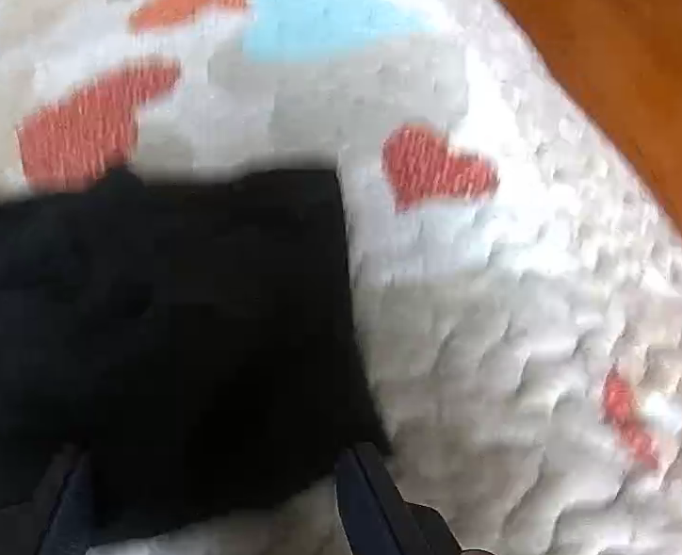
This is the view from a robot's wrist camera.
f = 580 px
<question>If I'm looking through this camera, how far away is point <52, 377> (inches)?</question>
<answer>Roughly 5.9 inches.</answer>
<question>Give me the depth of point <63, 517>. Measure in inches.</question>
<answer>Roughly 3.4 inches.</answer>
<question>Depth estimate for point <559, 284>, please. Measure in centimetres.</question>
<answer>Roughly 17.9 centimetres.</answer>
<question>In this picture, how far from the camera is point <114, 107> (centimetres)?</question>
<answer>Roughly 25.7 centimetres.</answer>
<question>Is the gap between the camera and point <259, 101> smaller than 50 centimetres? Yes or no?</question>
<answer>Yes.</answer>
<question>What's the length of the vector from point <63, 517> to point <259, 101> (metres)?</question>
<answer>Roughly 0.196 metres.</answer>
